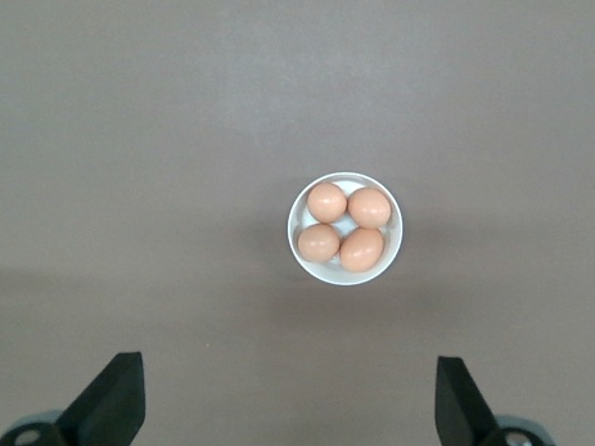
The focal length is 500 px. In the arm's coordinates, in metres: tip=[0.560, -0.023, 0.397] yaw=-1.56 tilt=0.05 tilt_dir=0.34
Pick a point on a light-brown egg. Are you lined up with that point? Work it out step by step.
Light-brown egg: at (319, 240)
Spot straight below the gripper: (318, 219)
Offset right in the picture ≈ 0.001 m
Offset up in the picture ≈ -0.022 m
Picture right, in the arm's axes = (cos(yaw), sin(yaw)) = (cos(-1.56), sin(-1.56)) = (0.011, -1.000)
Picture up, in the arm's axes = (-sin(yaw), cos(yaw)) = (1.000, 0.011)
Move = offset right * picture right + offset up * picture up = 0.001 * (0.011, -1.000) + (-0.022) * (1.000, 0.011) = (-0.022, -0.001) m
Goal = tip + move = (0.560, -0.023) + (-0.022, -0.001) = (0.538, -0.024) m
Length of the move = sqrt((-0.022)^2 + (-0.001)^2) = 0.022 m
Lined up (within 0.02 m)? 0.022 >= 0.02, so no
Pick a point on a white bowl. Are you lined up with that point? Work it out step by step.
White bowl: at (330, 273)
Spot straight below the gripper: (318, 219)
Offset right in the picture ≈ 0.011 m
Offset up in the picture ≈ -0.059 m
Picture right, in the arm's axes = (cos(yaw), sin(yaw)) = (cos(-1.56), sin(-1.56)) = (0.011, -1.000)
Picture up, in the arm's axes = (-sin(yaw), cos(yaw)) = (1.000, 0.011)
Move = offset right * picture right + offset up * picture up = 0.011 * (0.011, -1.000) + (-0.059) * (1.000, 0.011) = (-0.059, -0.012) m
Goal = tip + move = (0.560, -0.023) + (-0.059, -0.012) = (0.501, -0.035) m
Length of the move = sqrt((-0.059)^2 + (-0.012)^2) = 0.060 m
Lined up (within 0.02 m)? 0.060 >= 0.02, so no
